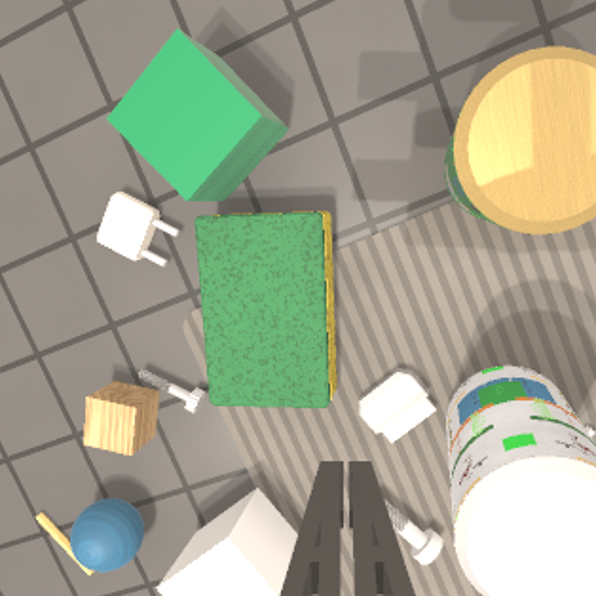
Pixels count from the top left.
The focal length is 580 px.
[request] To aim the TCP right at the can at (536, 500), is that up or down in the image?
[reply] Down
[request] On which side, left or right, of the fingers is the cube at (232, 574)?
[reply] Left
[request] The cube at (196, 120): lateral and vertical shift needed to align the TCP?
[reply] Left 67 mm, then up 55 mm
[request] Say how the jaws should travel, in their own frame, to arrive at the bolt at (420, 538).
[reply] Right 45 mm, then down 169 mm, then forward 150 mm
[request] For the fingers to point straight at the can at (543, 141), how much horizontal and vertical travel is needed?
[reply] Right 57 mm, then up 59 mm
